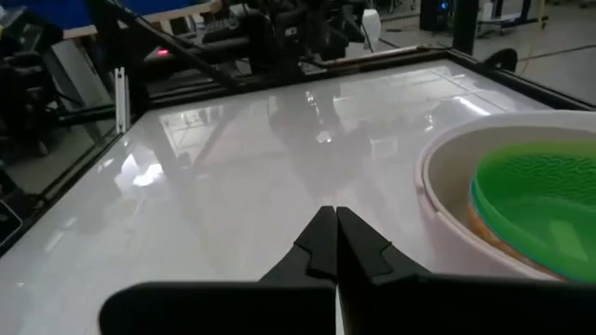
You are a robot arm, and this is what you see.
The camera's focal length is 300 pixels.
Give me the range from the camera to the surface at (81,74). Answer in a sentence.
The distance between the lens and the surface at (81,74) is 258.4 cm.

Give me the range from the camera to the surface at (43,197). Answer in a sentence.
The distance between the lens and the surface at (43,197) is 42.2 cm.

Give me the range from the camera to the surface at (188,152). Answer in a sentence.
The distance between the lens and the surface at (188,152) is 49.1 cm.

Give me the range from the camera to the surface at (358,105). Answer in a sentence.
The distance between the lens and the surface at (358,105) is 54.9 cm.

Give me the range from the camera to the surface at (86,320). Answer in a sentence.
The distance between the lens and the surface at (86,320) is 24.4 cm.

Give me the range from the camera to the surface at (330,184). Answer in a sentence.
The distance between the lens and the surface at (330,184) is 35.1 cm.

